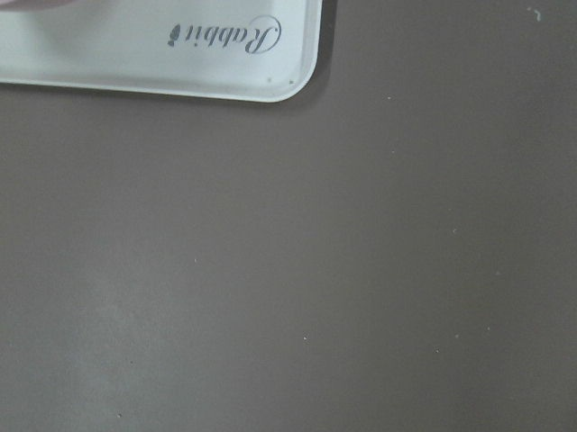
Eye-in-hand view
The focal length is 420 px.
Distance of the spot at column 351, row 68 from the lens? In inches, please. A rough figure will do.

That's 12 in.

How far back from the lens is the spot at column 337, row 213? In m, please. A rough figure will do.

About 0.33 m.

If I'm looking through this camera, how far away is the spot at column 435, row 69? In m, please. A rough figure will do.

Around 0.30 m.

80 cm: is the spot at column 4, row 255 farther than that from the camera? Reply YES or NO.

NO

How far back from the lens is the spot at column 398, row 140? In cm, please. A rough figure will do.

It's 31 cm away.

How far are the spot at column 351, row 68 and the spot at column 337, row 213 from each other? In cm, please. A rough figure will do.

Best guess: 11 cm.

